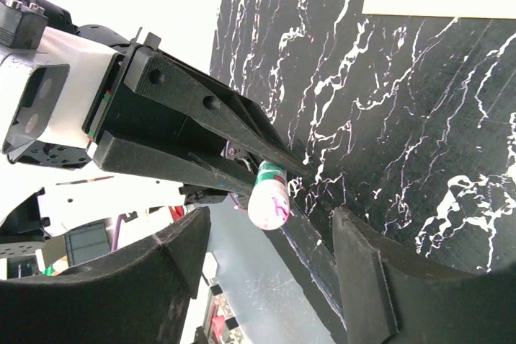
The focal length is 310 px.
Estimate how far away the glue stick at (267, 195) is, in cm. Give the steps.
Actual size ≈ 1.9 cm
Endpoints: (252, 191), (289, 202)
Size in pixels = sqrt((289 - 252)^2 + (202 - 191)^2) = 39 px
Depth = focal length * actual size / size in pixels = 310 * 1.9 / 39 = 15.1 cm
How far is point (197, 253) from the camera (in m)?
0.12
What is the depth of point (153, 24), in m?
0.63
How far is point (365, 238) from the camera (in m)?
0.10
